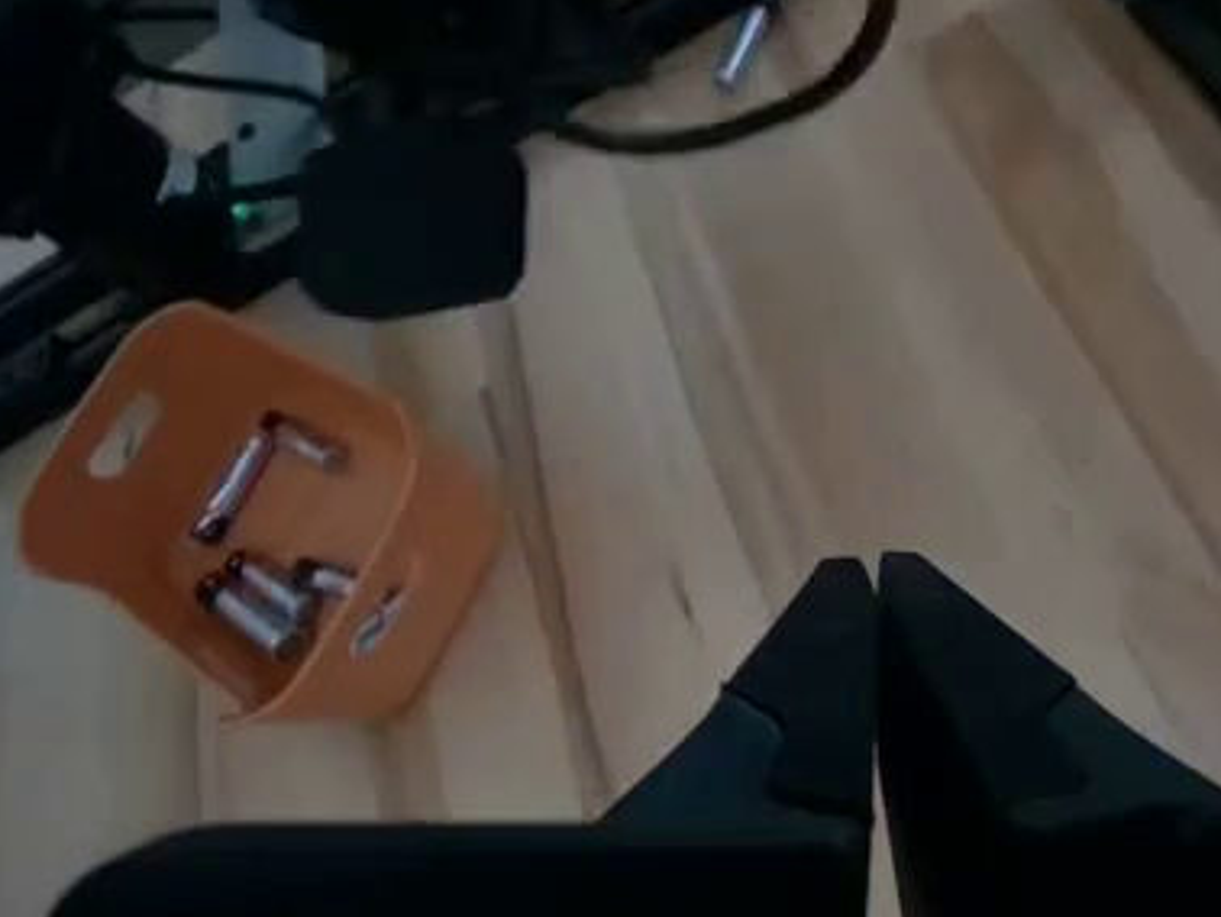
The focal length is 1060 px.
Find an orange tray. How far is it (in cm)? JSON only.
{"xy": [395, 518], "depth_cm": 29.0}
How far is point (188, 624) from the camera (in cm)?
36.0
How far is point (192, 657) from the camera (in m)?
0.335
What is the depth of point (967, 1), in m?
0.364
